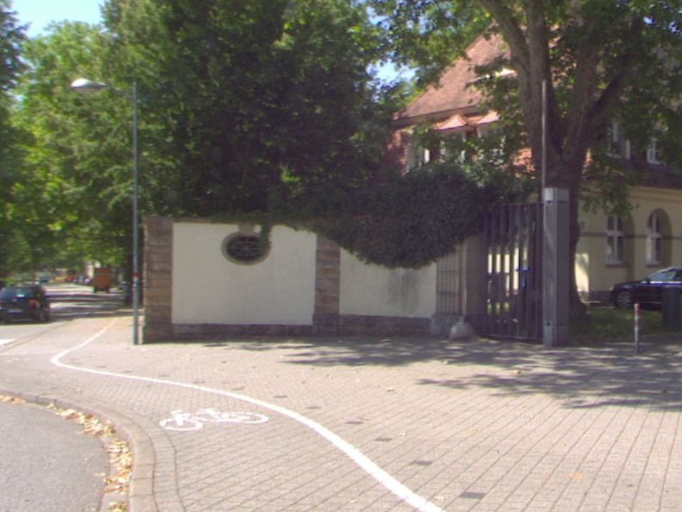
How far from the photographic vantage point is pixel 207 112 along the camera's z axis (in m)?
22.0

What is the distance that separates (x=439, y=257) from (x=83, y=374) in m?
8.00

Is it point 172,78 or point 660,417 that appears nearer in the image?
point 660,417

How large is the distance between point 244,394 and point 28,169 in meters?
38.6

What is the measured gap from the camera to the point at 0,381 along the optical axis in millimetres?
12742

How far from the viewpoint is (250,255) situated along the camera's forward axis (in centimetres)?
2057

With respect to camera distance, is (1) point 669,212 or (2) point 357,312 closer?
(2) point 357,312

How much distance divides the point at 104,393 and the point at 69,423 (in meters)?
1.54

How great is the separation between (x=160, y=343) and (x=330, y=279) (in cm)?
403

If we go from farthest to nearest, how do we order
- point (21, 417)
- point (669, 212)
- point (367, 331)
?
point (669, 212) → point (367, 331) → point (21, 417)

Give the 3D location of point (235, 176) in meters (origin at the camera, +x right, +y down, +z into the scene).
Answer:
(-2.59, -1.92, 21.72)

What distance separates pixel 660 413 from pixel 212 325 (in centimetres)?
1322

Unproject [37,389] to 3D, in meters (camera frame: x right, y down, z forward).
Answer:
(-3.96, 1.70, 11.72)

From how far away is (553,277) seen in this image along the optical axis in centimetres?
1615

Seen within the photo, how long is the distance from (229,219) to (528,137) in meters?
7.33

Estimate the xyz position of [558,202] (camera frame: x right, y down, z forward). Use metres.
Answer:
(4.28, -1.02, 16.15)

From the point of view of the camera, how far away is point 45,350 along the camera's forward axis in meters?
19.3

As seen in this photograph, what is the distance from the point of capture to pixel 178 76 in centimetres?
1984

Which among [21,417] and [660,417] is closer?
[660,417]

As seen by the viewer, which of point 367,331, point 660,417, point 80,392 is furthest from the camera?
point 367,331

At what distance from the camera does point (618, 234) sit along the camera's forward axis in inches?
1145

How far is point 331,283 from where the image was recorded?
19942 mm

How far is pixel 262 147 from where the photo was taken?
73.3 ft
